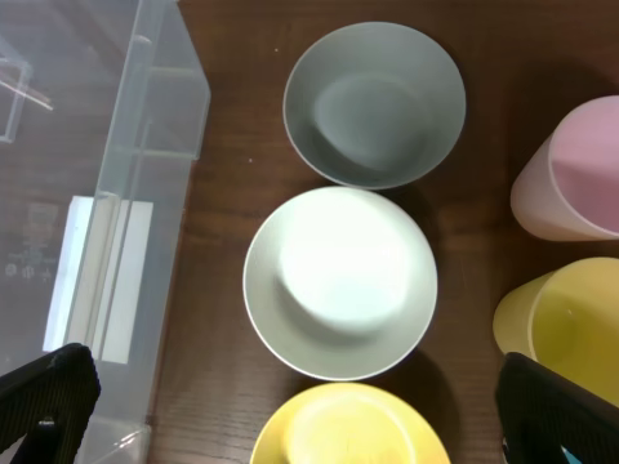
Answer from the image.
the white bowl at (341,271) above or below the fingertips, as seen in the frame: above
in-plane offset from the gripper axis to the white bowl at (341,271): 1.4 inches right, then 3.2 inches down
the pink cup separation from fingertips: 11.0 inches
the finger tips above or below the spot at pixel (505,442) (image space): above
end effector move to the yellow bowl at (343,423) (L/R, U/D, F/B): 1.4 inches right, then 6.5 inches down, then 5.2 inches forward
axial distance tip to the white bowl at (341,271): 7.5 inches
